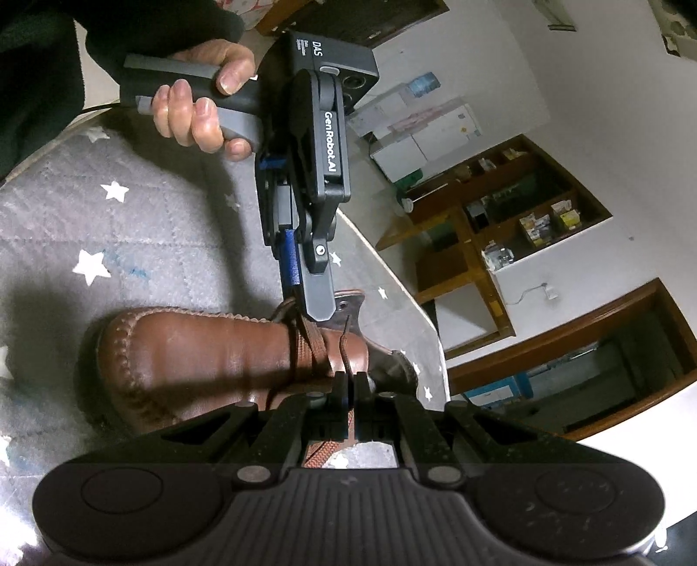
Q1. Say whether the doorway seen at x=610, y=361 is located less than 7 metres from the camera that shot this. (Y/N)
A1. Y

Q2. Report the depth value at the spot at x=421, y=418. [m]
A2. The depth is 0.08 metres.

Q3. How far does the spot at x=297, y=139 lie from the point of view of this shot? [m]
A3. It's roughly 0.15 metres from the lens.

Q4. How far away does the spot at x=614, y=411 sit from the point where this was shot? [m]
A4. Its depth is about 2.87 metres.

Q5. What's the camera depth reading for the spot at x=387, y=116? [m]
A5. Looks like 3.79 metres.

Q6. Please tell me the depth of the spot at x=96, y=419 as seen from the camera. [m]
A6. 0.11 metres from the camera.

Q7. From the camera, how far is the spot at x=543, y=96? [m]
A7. 3.28 metres or so.

